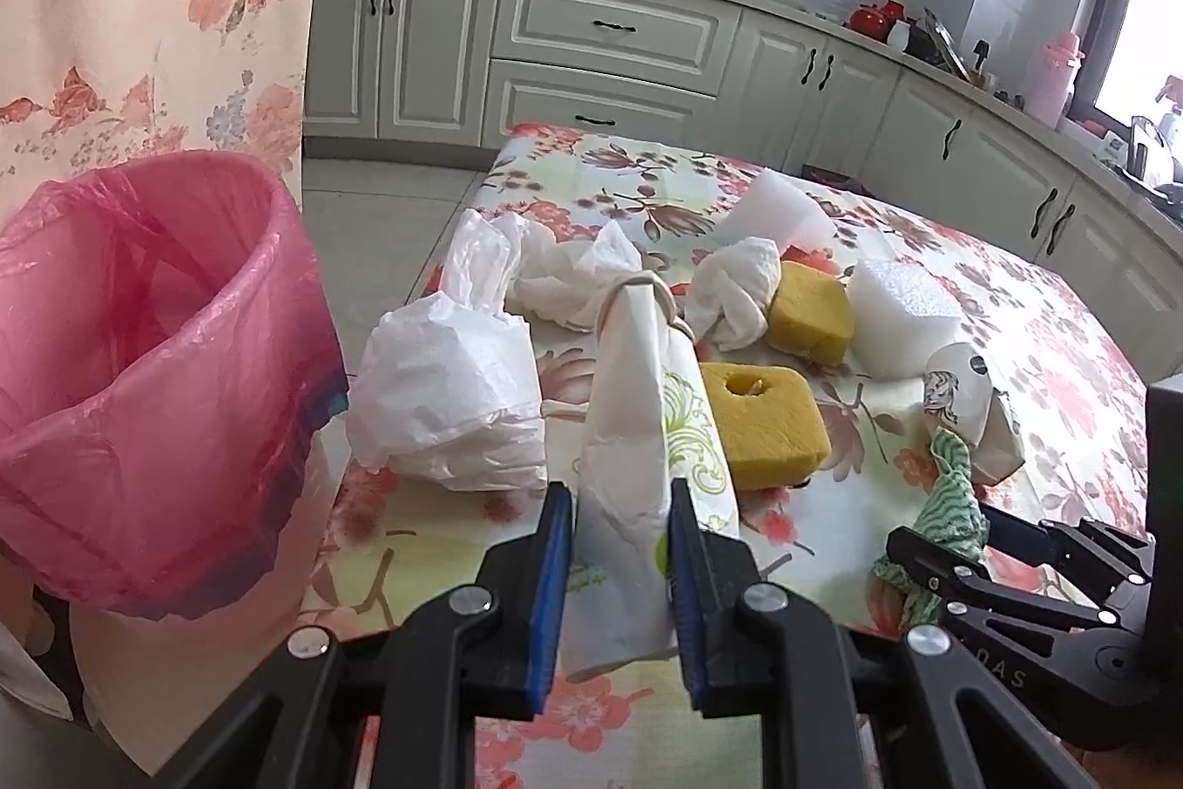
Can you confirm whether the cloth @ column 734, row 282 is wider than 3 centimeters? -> yes
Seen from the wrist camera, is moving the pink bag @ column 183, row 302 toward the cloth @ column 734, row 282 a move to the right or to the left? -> right
